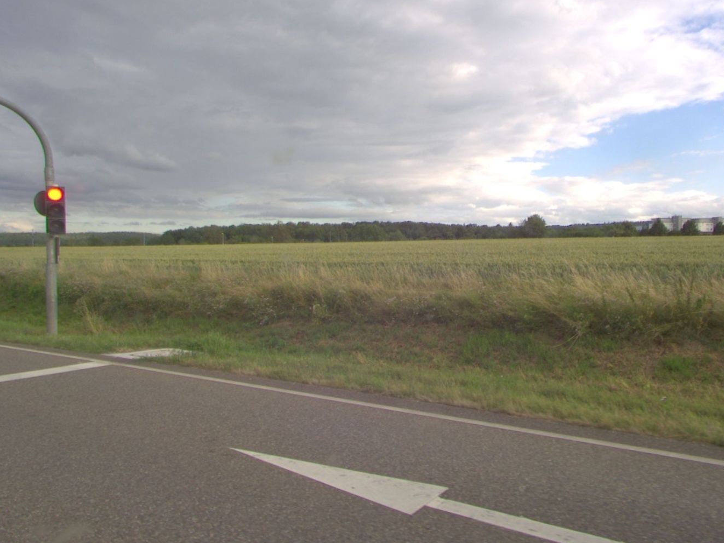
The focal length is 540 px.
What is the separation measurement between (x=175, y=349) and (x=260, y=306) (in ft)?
10.3

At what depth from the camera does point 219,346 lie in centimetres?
1047

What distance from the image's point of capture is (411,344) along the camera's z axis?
10.6 m

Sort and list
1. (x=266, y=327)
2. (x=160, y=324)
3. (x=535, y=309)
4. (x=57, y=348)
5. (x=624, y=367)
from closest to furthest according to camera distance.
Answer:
(x=624, y=367) < (x=535, y=309) < (x=57, y=348) < (x=266, y=327) < (x=160, y=324)

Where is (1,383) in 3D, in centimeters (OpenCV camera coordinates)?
(-474, 143, 763)

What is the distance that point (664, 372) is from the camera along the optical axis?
25.2ft

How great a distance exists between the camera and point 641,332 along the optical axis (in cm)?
859

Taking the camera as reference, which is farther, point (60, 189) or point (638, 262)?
point (638, 262)

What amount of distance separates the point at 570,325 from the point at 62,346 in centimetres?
980

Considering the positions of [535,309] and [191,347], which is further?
[191,347]

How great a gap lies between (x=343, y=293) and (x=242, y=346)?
8.35ft

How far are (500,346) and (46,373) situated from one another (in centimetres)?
717

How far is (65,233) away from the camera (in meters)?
13.8

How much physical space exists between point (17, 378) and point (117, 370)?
4.03ft

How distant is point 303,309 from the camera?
13228 millimetres

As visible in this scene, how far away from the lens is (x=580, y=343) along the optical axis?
350 inches

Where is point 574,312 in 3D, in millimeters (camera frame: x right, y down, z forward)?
(3781, 694, 9280)

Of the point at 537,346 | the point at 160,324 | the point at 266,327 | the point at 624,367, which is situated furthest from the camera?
the point at 160,324

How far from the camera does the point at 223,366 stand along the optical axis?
8529 mm

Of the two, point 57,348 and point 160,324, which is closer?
point 57,348

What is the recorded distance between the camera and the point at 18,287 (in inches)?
890

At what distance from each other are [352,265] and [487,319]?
11.2 m

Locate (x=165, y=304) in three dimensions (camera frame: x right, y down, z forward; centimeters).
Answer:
(-563, 91, 1611)
